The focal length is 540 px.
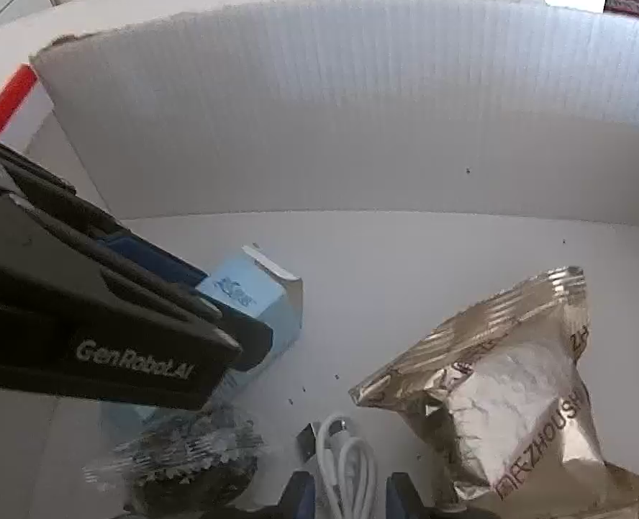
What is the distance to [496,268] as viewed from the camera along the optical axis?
223mm

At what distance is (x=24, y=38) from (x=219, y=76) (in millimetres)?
434

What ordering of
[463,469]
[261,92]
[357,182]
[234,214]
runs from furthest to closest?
[234,214] → [357,182] → [261,92] → [463,469]

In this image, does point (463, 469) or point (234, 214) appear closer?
point (463, 469)

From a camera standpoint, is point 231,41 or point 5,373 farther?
point 231,41

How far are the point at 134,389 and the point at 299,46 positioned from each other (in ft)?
0.449

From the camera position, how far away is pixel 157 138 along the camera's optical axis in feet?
0.742

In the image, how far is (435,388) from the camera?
0.150 m

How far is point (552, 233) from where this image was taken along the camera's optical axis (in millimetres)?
230

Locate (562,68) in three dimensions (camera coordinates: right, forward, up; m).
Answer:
(0.086, 0.174, 0.074)

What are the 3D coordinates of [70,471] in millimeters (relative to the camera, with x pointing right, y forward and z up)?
(-106, 193, -83)

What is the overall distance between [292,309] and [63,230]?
4.17 inches

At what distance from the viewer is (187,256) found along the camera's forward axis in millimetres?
250

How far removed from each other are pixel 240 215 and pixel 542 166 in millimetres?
142

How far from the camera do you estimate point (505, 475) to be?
5.26 inches

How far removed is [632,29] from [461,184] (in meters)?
0.103

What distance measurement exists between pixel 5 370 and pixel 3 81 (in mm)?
474

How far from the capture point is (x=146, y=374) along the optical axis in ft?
0.343

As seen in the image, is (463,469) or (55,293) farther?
(463,469)

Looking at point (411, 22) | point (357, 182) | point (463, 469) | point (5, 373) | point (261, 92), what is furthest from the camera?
point (357, 182)

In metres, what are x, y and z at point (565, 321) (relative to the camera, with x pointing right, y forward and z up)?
(0.083, 0.166, -0.019)

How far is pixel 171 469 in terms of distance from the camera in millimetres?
150

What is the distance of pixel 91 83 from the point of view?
20.2cm
